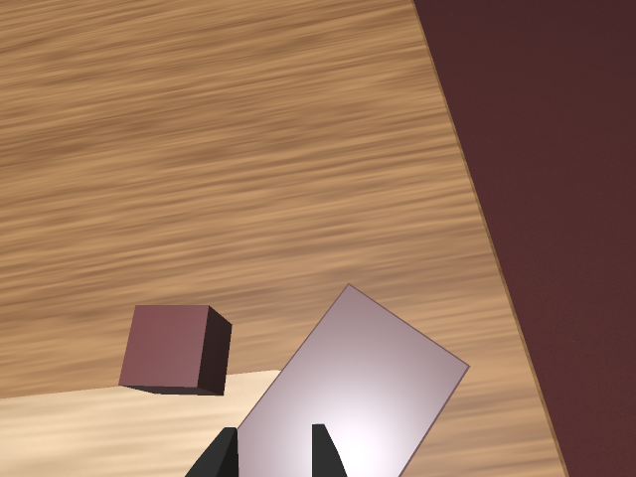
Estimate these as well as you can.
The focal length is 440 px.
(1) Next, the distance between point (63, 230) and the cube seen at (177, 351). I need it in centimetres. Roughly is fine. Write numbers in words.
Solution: eleven centimetres
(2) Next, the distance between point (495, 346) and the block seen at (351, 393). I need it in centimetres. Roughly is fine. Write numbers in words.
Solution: six centimetres
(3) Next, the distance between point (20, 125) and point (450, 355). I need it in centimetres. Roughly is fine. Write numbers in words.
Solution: twenty-five centimetres
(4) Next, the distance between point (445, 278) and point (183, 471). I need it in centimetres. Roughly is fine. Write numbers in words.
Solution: twelve centimetres
